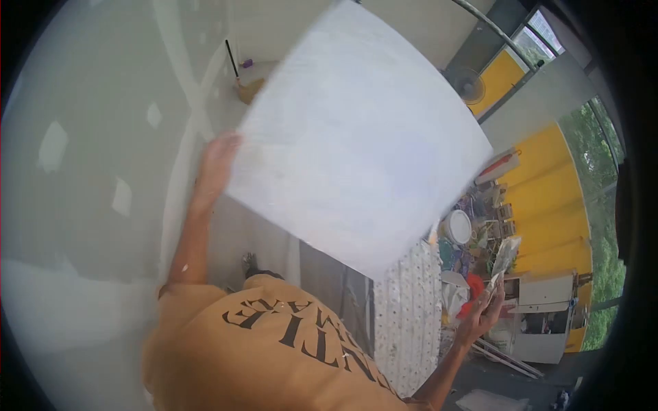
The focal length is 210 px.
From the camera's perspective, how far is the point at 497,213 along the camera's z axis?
4.715ft

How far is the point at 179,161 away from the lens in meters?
0.921

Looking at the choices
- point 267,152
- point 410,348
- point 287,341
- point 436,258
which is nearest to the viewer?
point 287,341

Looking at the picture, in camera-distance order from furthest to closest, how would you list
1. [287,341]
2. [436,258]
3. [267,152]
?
[436,258] > [267,152] > [287,341]

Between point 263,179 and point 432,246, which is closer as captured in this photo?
point 263,179

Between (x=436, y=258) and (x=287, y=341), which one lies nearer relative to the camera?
(x=287, y=341)

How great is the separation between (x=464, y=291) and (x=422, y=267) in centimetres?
91.7

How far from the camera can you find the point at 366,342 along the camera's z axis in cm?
69.4

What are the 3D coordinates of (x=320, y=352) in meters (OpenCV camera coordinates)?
(0.014, 0.200, 0.252)

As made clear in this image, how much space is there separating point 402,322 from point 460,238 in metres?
1.071

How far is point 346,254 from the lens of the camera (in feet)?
1.453

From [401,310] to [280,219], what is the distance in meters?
0.690

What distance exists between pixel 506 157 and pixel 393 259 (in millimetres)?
2053

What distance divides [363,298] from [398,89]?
2.334 ft

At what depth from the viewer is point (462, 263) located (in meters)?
1.480

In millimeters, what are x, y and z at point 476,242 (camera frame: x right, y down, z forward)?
(1577, 287, 1531)

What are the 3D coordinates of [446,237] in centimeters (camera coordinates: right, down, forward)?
(104.1, 18.9, 136.6)

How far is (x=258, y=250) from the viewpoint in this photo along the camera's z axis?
1.553m

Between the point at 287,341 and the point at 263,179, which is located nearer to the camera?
the point at 287,341

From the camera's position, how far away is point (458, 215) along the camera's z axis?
1356 mm

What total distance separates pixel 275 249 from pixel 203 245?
116.4 centimetres

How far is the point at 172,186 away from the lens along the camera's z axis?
88.2 cm

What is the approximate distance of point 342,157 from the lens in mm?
342
